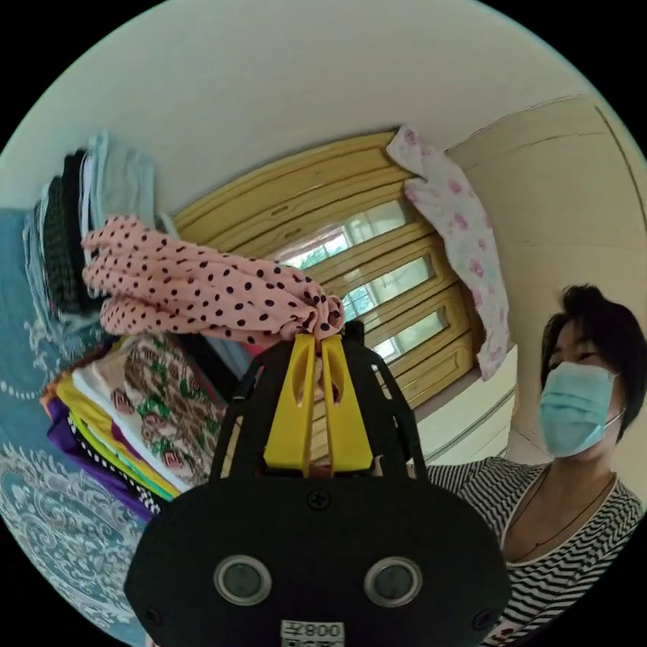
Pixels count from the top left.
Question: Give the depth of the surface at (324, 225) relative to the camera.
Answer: I'd estimate 147.1 centimeters.

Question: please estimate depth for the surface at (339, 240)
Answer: 153.5 centimeters, roughly.

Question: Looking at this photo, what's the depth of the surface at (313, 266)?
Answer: It's about 153.7 centimeters away.

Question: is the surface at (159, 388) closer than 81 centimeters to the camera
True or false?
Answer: true

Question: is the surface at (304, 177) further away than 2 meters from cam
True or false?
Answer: false

